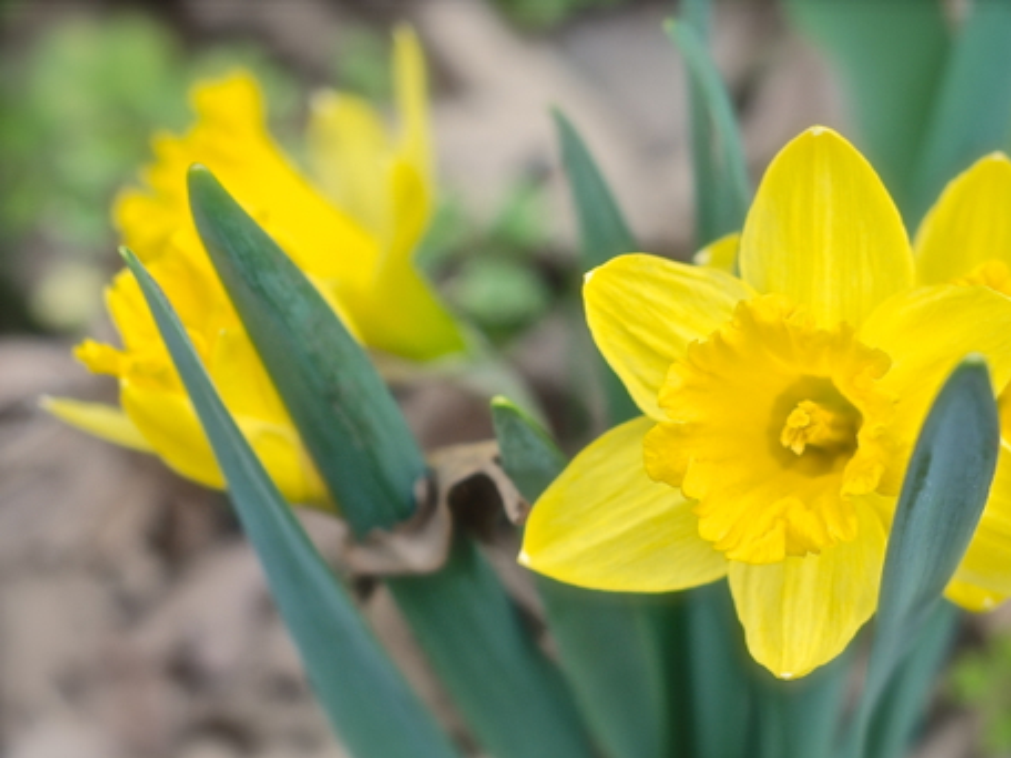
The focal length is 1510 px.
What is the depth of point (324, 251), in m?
0.29
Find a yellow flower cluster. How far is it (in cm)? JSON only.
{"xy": [861, 395], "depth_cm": 22.1}
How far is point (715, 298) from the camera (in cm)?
22.8
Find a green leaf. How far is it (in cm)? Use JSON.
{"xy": [313, 364], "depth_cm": 23.6}
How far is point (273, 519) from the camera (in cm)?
24.3
